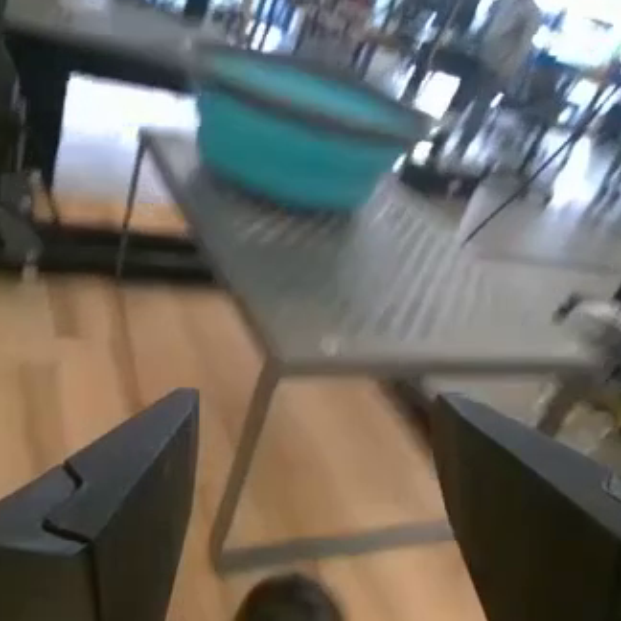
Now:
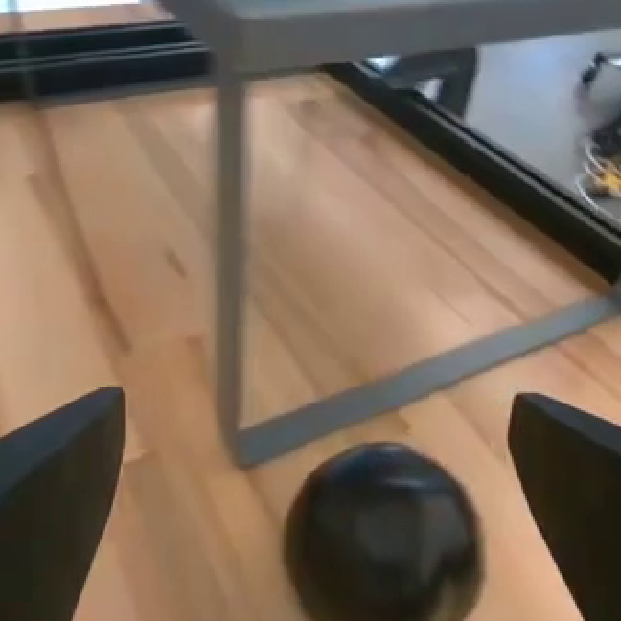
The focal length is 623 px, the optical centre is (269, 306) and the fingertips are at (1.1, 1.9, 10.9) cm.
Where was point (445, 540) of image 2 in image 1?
out of view
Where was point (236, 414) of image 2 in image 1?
[224, 537]
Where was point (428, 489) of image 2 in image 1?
[321, 607]
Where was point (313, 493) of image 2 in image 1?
[255, 597]
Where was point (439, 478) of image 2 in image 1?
[329, 601]
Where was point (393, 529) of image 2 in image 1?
out of view
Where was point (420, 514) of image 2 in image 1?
out of view
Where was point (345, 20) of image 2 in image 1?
[332, 366]
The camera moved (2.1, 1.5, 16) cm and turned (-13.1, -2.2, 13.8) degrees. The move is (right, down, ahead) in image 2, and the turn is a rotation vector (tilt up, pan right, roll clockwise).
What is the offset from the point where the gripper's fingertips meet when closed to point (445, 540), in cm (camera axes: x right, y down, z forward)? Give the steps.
In image 1: out of view, so can't triangulate
Estimated depth: about 16.1 cm
Right of the camera = (x - centre x) * depth / focal length = (445 - 269) * 16.1 / 623 = 4.5 cm
Down from the camera = (y - centre y) * depth / focal length = (540 - 306) * 16.1 / 623 = 6.0 cm
From the fingertips = (right, down, depth) - fingertips = (4.5, 6.0, 16.1) - (1.1, 1.9, 10.9) = (3.4, 4.1, 5.2) cm
Between the fingers? no
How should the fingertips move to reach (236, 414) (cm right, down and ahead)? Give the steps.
In image 1: (224, 537)
Lens distortion: small
With the camera's turn undone = (224, 537) rotated by (13.1, 2.2, -13.8) degrees = (286, 387)
Parallax in x = 286 - 236 = 50 px
Pixels from centre = 286 - 269 = 17 px
Depth = (focal length * move right - pixels from centre * move ahead) / parallax = (623 * 2.1 - 17 * 16) / 50 = (1308.3 - 272) / 50 = 1036.3 / 50 = 20.7 cm
Right of the camera = (x - centre x) * depth / focal length = (236 - 269) * 20.7 / 623 = -1.1 cm
Down from the camera = (y - centre y) * depth / focal length = (414 - 306) * 20.7 / 623 = 3.6 cm
From the fingertips = (right, down, depth) - fingertips = (-1.1, 3.6, 20.7) - (1.1, 1.9, 10.9) = (-2.2, 1.7, 9.8) cm
Between the fingers? no
